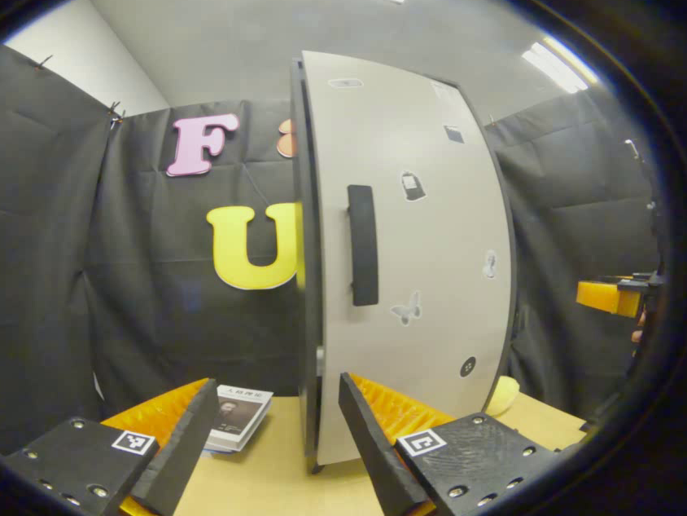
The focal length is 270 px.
Which one is deeper in the image, the spot at pixel <417, 413> or the spot at pixel <253, 424>? Answer: the spot at pixel <253, 424>
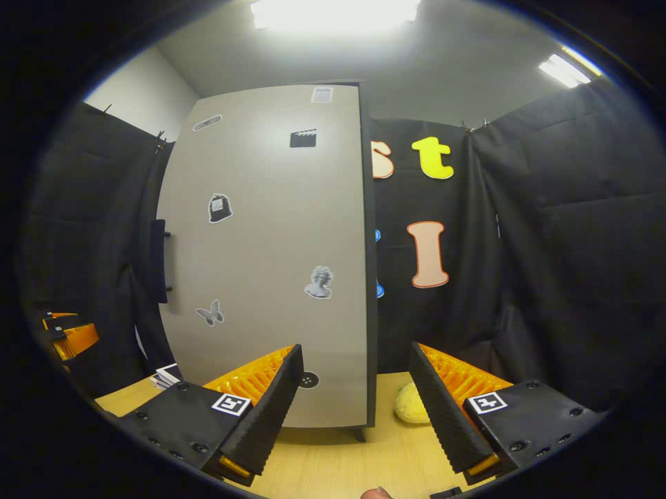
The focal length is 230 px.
Which one is deeper in the image, the spot at pixel <445, 250> or the spot at pixel <531, 294>? Answer: the spot at pixel <445, 250>
